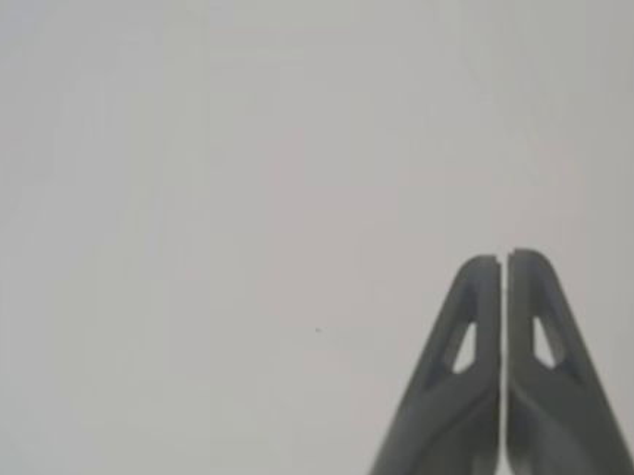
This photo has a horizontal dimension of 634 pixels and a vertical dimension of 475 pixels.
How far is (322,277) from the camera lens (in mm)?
629

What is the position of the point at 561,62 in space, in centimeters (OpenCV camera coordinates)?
(17.6, -12.6, 49.5)

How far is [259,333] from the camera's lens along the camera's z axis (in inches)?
26.36

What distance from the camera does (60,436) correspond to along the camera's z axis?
2.488ft

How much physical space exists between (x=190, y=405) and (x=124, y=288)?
13.5 cm

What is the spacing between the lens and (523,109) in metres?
0.519

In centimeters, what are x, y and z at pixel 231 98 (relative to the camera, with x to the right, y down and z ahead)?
(-6.1, -10.2, 55.4)

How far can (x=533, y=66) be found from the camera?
0.501m

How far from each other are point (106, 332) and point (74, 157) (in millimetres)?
166

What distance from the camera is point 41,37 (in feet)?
1.806

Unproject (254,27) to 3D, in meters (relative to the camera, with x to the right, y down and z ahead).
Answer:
(-0.043, -0.148, 0.521)

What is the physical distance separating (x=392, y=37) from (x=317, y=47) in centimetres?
5.4

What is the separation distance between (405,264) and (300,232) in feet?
0.296

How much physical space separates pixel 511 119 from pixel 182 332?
0.340 m

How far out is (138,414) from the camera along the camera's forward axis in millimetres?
734

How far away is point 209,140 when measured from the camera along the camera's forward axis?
57.4 cm

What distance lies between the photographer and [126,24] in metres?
0.535

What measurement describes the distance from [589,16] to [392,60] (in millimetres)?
145
